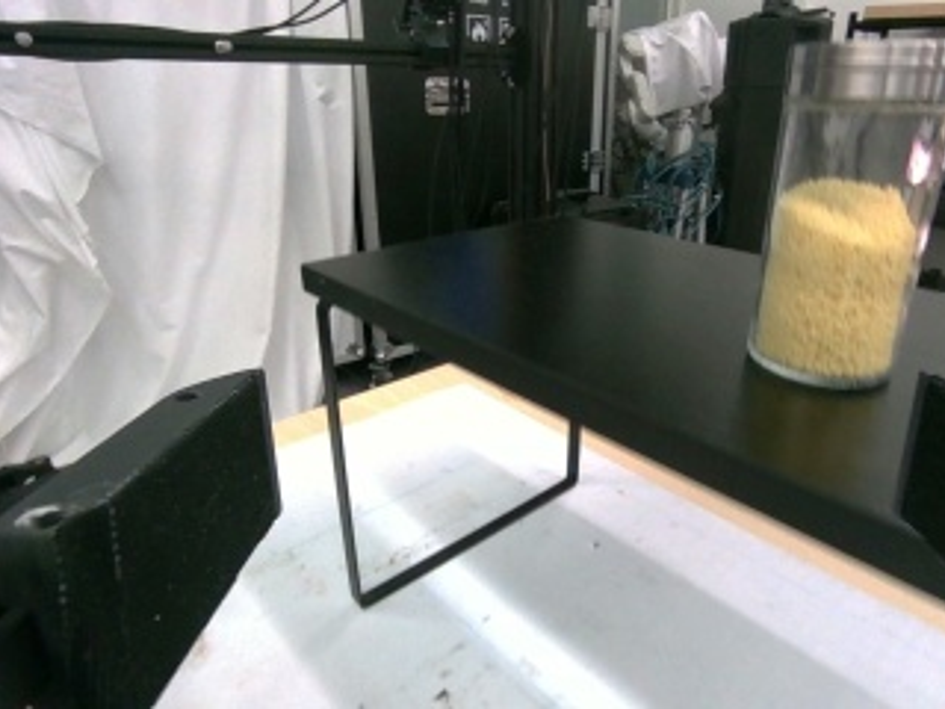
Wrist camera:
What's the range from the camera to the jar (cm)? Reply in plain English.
The camera is separated from the jar by 18.5 cm.
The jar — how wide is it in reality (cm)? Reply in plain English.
The physical width of the jar comes out to 4.4 cm.
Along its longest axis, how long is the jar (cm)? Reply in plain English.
End to end, the jar spans about 9.9 cm.
